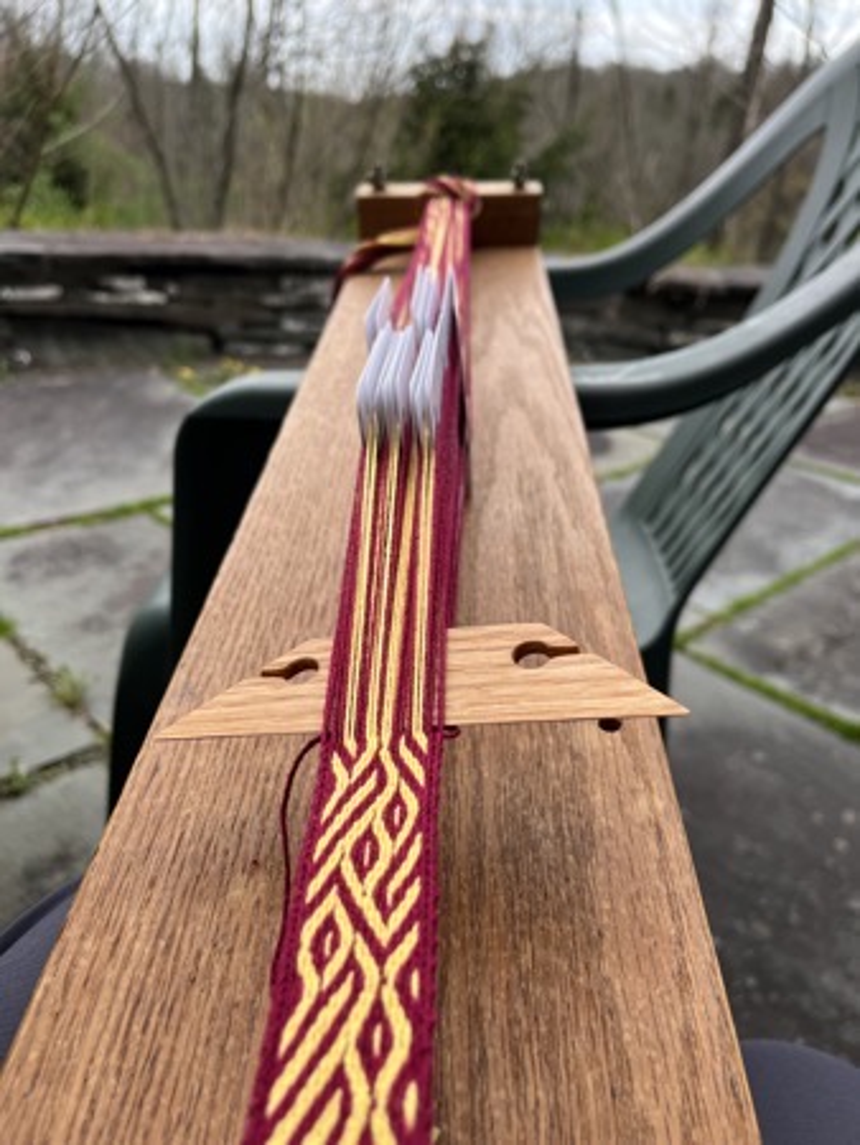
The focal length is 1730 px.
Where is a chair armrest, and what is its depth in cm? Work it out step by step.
Position in the image: (698, 202)
Edges: (555, 301), (851, 62)
Apparent size = √((851 − 555)² + (301 − 62)²) = 380 px
Real size ≈ 38.0 cm
Depth = focal length × real size ÷ apparent size = 1730 × 38.0 ÷ 380 = 173.0 cm
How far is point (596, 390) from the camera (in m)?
1.34
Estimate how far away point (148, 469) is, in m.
2.53
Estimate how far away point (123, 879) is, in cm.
90.6
